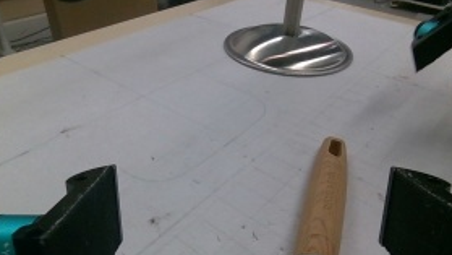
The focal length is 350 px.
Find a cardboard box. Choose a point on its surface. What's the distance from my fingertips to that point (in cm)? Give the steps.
Where the fingertips would meet: pixel (247, 192), depth ≈ 11.4 cm
Cardboard box: pixel (96, 2), depth ≈ 166.8 cm
Forward = object depth − fingertip depth = 166.8 − 11.4 = 155.4 cm
Right of the fingertips ≈ -58.6 cm
Down from the fingertips ≈ -80.0 cm
Straight-line distance = √(forward² + right² + down²) = √(155.4² + (-58.6)² + (-80.0)²) = 184.3 cm
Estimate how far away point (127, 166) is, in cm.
24.3
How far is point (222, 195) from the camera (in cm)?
22.5
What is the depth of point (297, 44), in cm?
40.1
